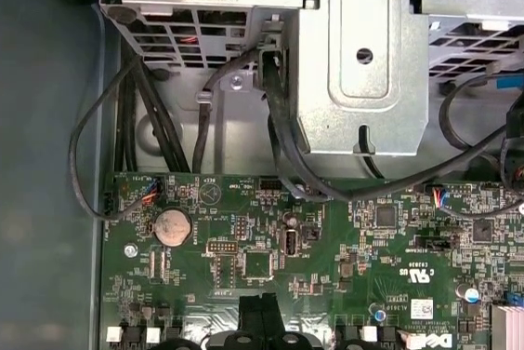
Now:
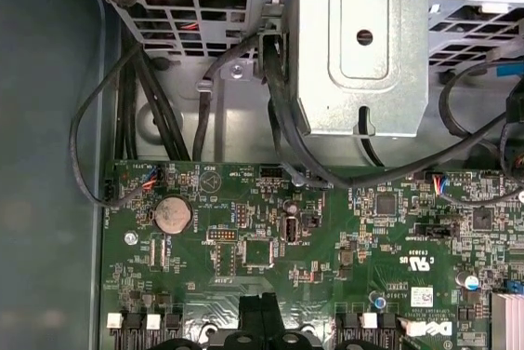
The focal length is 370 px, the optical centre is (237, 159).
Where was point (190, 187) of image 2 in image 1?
[190, 199]
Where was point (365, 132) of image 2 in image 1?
[365, 150]
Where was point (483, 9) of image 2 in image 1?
[483, 27]
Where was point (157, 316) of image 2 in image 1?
[157, 330]
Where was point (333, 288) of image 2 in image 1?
[332, 300]
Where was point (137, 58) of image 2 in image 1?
[136, 70]
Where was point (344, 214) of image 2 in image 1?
[344, 226]
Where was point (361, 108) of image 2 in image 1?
[361, 127]
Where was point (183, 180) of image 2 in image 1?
[183, 192]
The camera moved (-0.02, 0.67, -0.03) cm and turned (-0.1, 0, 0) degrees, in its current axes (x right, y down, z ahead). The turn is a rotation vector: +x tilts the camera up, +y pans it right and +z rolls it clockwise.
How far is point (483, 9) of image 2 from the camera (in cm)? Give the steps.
In image 1: (483, 27)
Lens distortion: small
Corrected for the turn = (483, 27) rotated by (0.1, 0, 0) degrees = (483, 26)
Shift in y = 26 − 9 = 17 px
Pixels from centre = 26 − 159 = -133 px
Depth = (focal length × move down − pixels from centre × move ahead) ÷ shift = (370 × 0.67 − (-133) × (-0.03)) ÷ 17 = (247.9 − 3.99) ÷ 17 = 243.91 ÷ 17 = 14.3 cm
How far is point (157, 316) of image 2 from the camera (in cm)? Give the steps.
In image 1: (157, 330)
Lens distortion: small
Corrected for the turn = (157, 330) rotated by (0.1, 0, 0) degrees = (157, 329)
Shift in y = 329 − 316 = 13 px
Pixels from centre = 329 − 159 = 170 px
Depth = (focal length × move down − pixels from centre × move ahead) ÷ shift = (370 × 0.67 − 170 × (-0.03)) ÷ 13 = (247.9 − (-5.1)) ÷ 13 = 253 ÷ 13 = 19.5 cm
